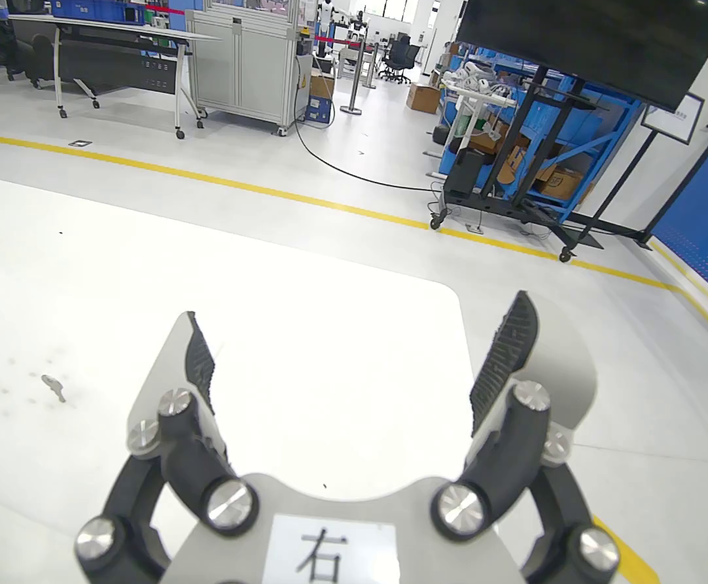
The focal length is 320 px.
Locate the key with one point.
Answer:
[53,386]

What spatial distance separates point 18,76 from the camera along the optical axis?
3087mm

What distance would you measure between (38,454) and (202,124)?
3.300 m

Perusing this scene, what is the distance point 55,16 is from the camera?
2041 mm

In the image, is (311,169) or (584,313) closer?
(584,313)

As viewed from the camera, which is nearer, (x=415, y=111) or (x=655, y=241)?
(x=655, y=241)

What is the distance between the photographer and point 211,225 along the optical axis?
171.3 centimetres

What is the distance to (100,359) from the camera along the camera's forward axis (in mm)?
289

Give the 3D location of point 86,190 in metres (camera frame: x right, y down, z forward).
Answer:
(-1.641, -0.629, 1.720)

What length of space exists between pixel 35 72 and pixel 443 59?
6.367m

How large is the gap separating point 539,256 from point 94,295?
8.396 ft

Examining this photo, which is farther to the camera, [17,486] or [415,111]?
[415,111]

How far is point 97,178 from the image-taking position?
184.9 centimetres

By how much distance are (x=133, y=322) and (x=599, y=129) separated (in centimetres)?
321.0

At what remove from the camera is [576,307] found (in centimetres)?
188.3

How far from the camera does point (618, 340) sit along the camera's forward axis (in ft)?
5.661

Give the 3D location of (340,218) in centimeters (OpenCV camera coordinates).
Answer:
(-7.6, -50.3, 210.4)

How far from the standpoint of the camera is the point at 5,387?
0.245 m
